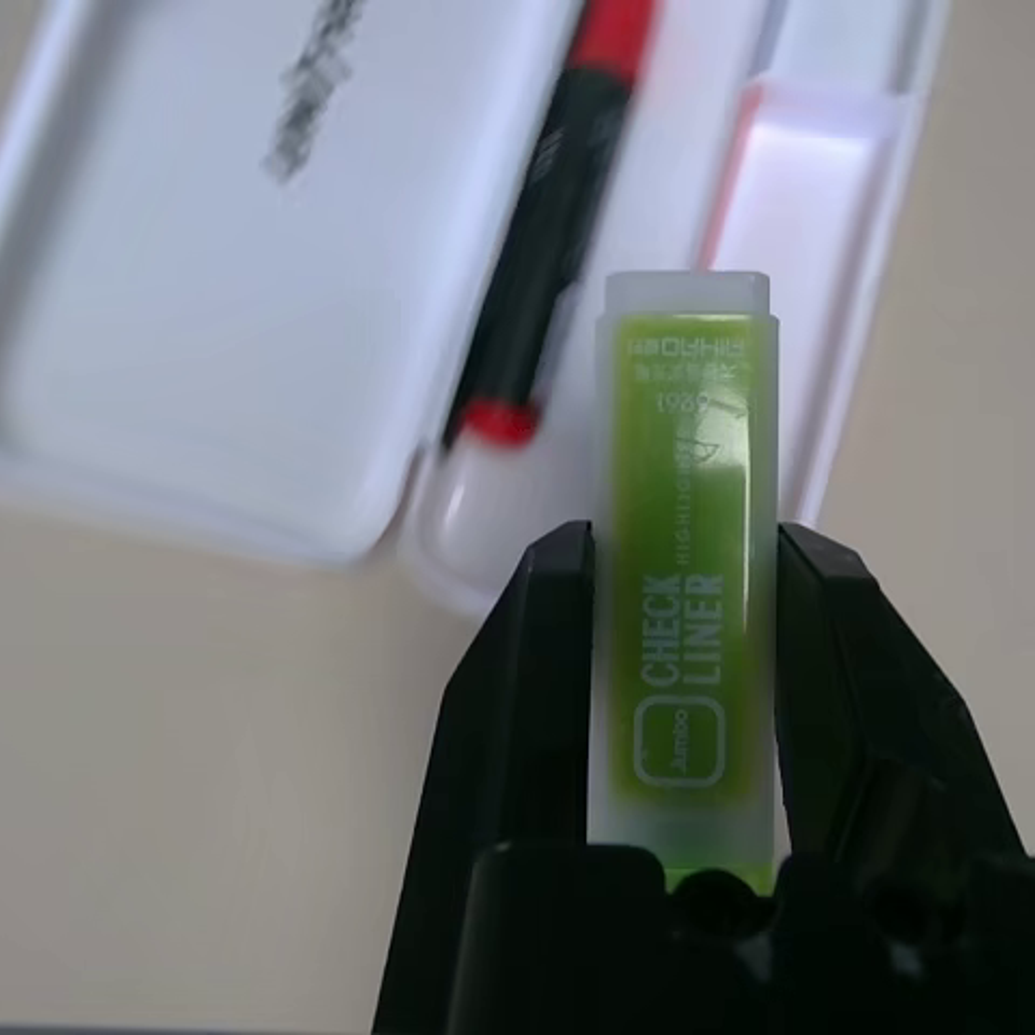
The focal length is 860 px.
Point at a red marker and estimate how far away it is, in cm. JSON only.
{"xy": [574, 149], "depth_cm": 20.1}
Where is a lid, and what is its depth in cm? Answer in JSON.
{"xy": [221, 268], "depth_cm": 16.1}
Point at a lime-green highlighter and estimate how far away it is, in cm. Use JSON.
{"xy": [680, 777], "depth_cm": 10.7}
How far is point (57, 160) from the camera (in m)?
0.136
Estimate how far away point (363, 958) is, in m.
0.192
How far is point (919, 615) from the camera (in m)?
0.187
